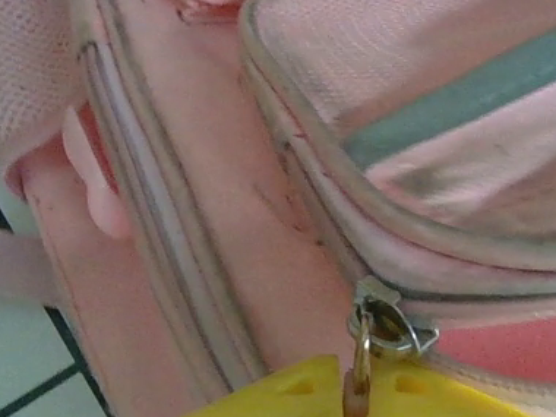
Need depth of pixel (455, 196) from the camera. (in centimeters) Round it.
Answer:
around 9 cm
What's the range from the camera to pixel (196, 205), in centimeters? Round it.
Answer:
around 15 cm
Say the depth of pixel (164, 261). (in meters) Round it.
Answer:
around 0.15 m
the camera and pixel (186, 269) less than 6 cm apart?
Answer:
nope
